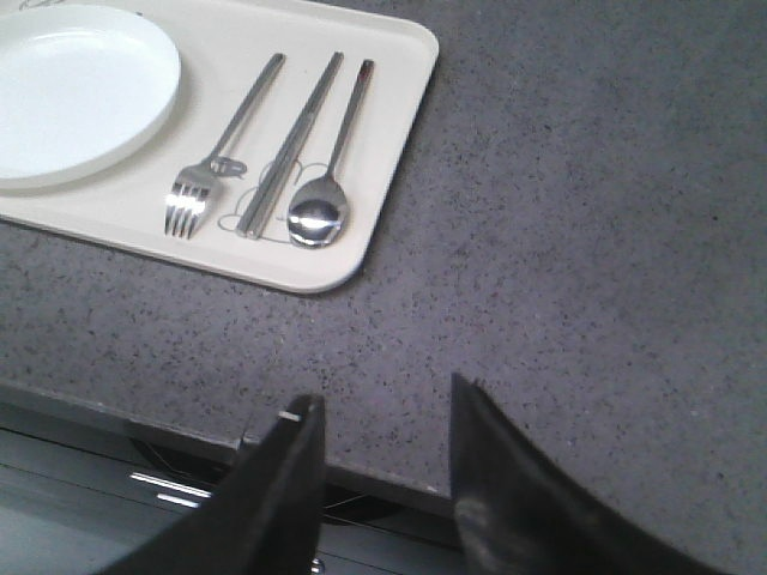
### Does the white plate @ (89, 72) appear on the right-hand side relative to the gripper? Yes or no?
no

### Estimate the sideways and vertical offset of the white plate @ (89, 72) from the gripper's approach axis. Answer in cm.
22.3 cm to the left; 5.6 cm up

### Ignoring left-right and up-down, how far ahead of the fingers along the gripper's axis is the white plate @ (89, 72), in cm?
37.1 cm

